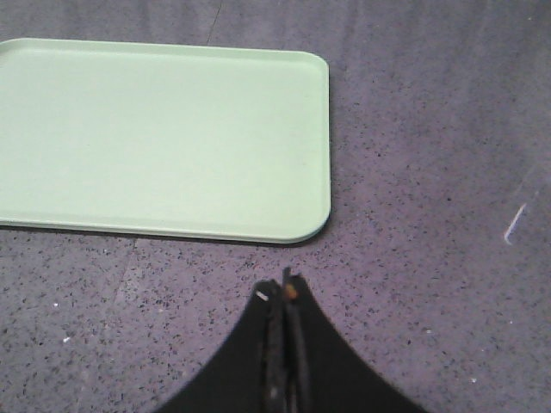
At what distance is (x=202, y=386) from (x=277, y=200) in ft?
0.872

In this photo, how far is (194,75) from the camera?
0.456 meters

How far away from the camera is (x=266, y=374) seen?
0.071 meters

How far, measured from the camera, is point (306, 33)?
53.4 centimetres

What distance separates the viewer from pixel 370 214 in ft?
1.065

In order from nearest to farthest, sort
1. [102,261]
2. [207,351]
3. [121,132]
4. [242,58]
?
[207,351] → [102,261] → [121,132] → [242,58]

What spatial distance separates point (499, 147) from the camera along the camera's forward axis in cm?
38.1

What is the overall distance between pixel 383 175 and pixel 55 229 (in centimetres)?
25.9

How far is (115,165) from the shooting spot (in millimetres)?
358

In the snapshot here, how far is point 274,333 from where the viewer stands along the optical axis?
8.6 cm

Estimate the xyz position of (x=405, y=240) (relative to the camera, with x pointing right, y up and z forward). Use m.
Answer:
(0.096, -0.032, 0.308)

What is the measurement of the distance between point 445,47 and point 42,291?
485 millimetres

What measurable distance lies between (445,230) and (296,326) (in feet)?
0.847

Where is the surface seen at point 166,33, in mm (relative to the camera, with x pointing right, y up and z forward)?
(-131, 201, 527)

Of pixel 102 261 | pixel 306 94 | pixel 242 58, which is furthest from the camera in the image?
pixel 242 58

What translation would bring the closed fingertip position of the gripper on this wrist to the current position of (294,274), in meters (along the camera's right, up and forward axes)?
(0.012, -0.021, 0.171)

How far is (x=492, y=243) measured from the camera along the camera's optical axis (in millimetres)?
307

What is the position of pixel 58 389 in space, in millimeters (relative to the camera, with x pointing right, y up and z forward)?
(-118, -107, 236)

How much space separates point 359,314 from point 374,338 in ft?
0.056

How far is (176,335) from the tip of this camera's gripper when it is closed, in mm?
163

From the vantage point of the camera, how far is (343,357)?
0.249ft

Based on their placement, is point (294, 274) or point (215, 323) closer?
point (215, 323)

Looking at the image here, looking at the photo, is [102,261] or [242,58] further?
[242,58]

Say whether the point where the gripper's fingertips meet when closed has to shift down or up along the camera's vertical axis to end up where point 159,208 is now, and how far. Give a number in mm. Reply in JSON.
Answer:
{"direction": "up", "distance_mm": 23}

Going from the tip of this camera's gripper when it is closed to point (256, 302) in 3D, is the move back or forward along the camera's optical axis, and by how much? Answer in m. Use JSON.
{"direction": "back", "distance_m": 0.018}

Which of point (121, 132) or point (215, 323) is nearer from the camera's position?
point (215, 323)

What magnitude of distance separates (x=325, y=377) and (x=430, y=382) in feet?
0.662
